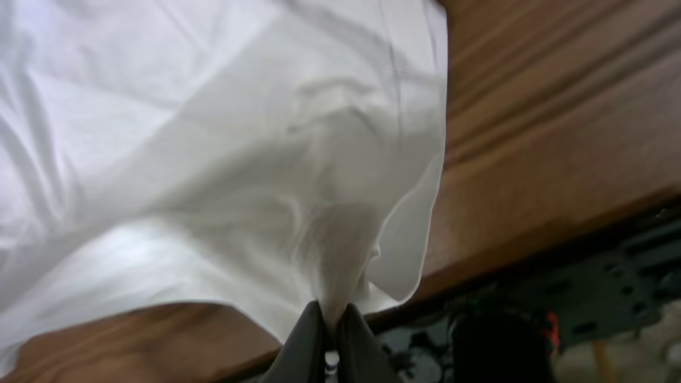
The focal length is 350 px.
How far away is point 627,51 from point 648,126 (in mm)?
47

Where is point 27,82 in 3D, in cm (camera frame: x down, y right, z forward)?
(-9.7, -28.0, 30.9)

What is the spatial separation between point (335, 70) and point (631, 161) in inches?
7.72

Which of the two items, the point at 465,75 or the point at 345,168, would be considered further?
the point at 345,168

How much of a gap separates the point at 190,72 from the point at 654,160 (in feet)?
1.046

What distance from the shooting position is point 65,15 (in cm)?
27.0

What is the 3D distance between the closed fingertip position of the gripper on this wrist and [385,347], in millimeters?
230

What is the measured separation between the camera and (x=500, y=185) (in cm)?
24.1

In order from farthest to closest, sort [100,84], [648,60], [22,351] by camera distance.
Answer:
[22,351] → [100,84] → [648,60]

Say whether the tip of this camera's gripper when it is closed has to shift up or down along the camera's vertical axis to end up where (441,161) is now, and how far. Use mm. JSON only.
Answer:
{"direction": "up", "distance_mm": 55}

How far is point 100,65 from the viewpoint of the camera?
281mm

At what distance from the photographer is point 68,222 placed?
1.258 feet

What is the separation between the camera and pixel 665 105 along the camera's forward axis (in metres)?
0.196

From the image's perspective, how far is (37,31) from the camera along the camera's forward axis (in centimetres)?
28.3

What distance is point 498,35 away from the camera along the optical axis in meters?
0.202

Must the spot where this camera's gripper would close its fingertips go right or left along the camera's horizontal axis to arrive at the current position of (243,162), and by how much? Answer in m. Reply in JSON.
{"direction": "left", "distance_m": 0.079}

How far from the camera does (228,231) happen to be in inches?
12.72

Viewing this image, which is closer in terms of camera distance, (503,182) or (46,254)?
(503,182)

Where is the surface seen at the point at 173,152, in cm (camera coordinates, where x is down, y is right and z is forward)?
(-3.3, -14.4, 30.4)

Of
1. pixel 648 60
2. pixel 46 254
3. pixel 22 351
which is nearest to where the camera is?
pixel 648 60

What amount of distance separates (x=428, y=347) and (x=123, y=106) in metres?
0.328

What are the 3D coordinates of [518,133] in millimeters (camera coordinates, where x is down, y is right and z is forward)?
(-37, 118, 223)

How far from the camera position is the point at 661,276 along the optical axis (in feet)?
0.720

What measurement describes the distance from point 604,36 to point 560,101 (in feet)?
0.126

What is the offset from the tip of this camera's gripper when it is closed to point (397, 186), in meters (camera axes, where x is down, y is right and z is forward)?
(-0.037, 0.045, 0.164)

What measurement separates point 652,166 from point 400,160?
154mm

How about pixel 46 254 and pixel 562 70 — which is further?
pixel 46 254
